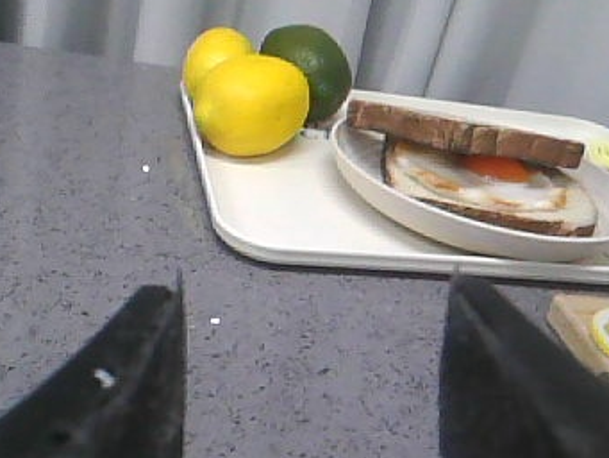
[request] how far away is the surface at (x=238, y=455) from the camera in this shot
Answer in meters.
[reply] Around 0.326 meters
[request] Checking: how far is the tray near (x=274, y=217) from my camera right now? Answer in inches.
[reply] Around 19.6 inches
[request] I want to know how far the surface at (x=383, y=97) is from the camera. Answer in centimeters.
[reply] Around 71.0 centimeters
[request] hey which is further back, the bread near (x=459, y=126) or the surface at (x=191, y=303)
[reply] The bread near (x=459, y=126)
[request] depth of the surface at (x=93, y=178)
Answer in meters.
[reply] Around 0.500 meters
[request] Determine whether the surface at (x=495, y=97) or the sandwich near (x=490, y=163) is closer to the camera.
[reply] The sandwich near (x=490, y=163)
